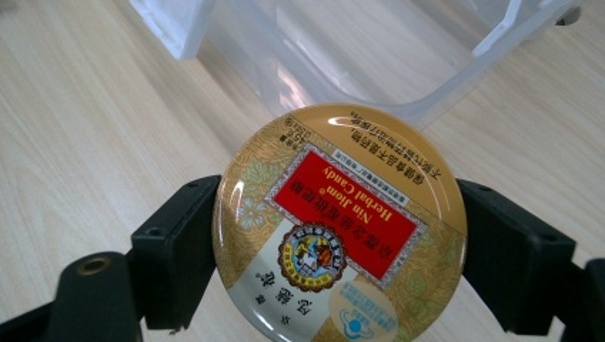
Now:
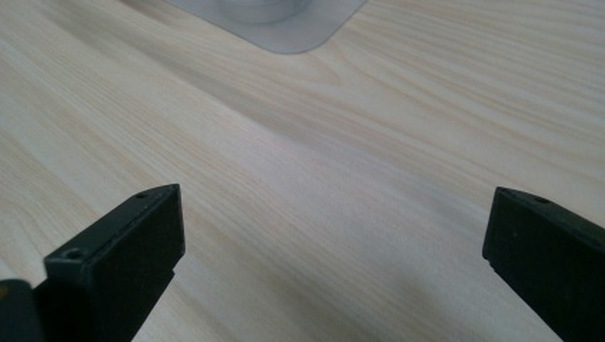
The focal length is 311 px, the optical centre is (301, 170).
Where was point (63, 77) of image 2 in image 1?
[147, 141]
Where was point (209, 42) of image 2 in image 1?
hidden
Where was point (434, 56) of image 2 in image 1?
hidden
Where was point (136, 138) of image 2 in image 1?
hidden
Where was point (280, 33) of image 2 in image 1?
hidden
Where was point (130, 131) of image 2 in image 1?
hidden
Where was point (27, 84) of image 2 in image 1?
[118, 140]
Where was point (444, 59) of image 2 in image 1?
hidden
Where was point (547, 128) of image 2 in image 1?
hidden
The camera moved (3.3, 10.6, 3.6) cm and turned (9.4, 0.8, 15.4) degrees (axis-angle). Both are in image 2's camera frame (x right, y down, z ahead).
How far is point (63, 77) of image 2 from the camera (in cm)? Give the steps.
Same point in image 1: (147, 141)
Lens distortion: small
Without the rotation = (147, 141) rotated by (-9.4, -0.8, -15.4) degrees = (145, 235)
Parallax in y = 235 - 77 = 158 px
Pixels from centre = 235 - 170 = 65 px
Depth = (focal length * move down - pixels from centre * move ahead) / parallax = (311 * 10.6 - 65 * 3.6) / 158 = (3296.6 - 234) / 158 = 3062.6 / 158 = 19.4 cm
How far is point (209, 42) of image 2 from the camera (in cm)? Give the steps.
Same point in image 1: hidden, so can't triangulate
Depth by eye: about 20.1 cm
